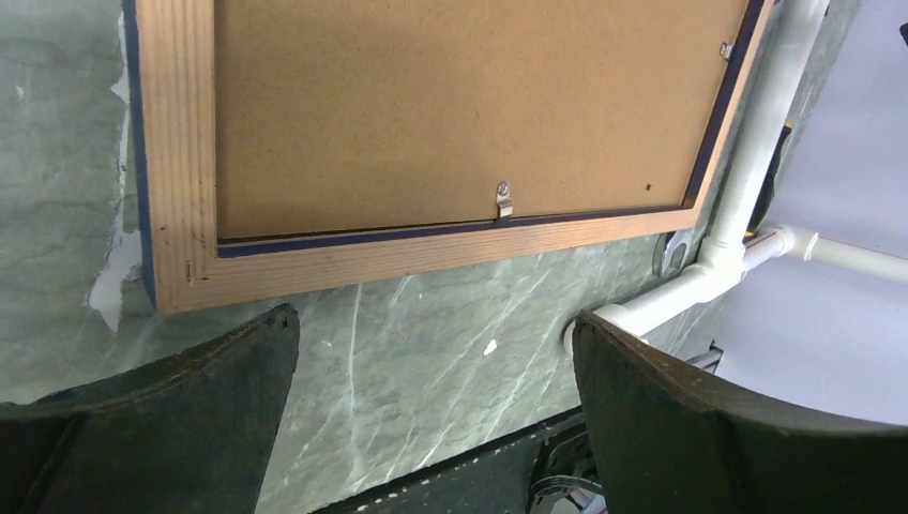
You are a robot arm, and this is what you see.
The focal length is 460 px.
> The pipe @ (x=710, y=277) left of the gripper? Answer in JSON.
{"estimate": false}
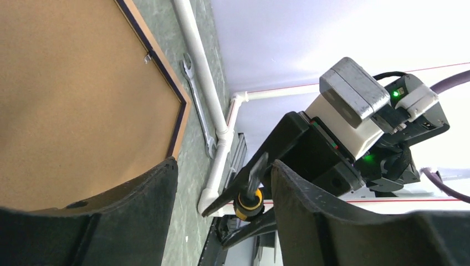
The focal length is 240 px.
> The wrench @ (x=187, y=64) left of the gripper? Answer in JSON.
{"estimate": true}
